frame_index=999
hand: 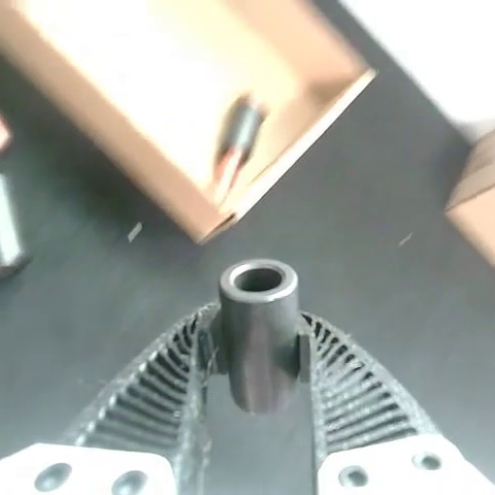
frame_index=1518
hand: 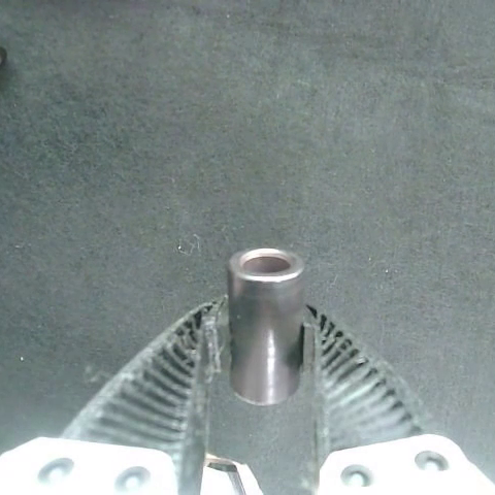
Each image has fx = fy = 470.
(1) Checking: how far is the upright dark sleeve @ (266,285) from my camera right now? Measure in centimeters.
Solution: 10.8 centimetres.
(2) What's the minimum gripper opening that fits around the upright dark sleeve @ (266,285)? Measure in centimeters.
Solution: 1.8 centimetres.
